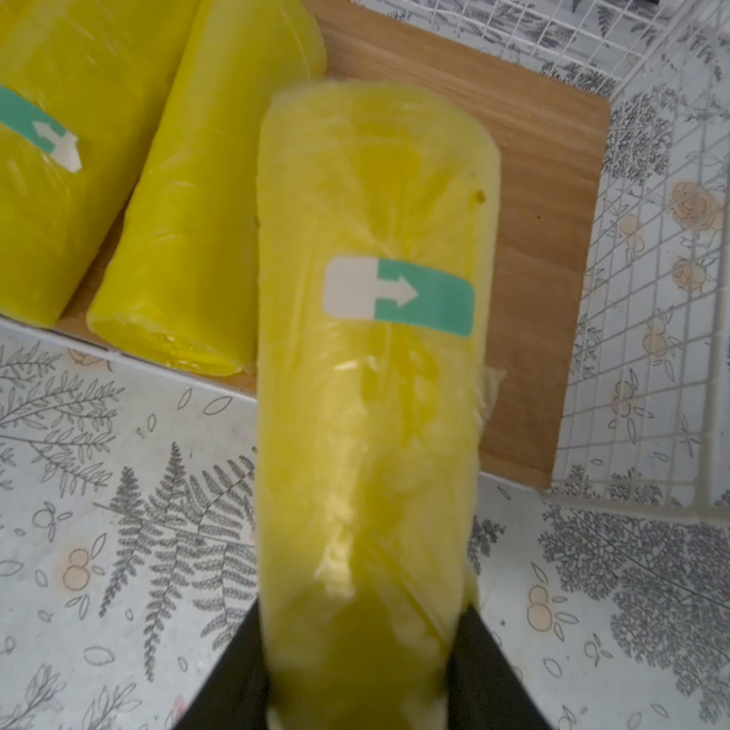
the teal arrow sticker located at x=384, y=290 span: 2.7 cm
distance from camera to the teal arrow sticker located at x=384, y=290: 6.7 cm
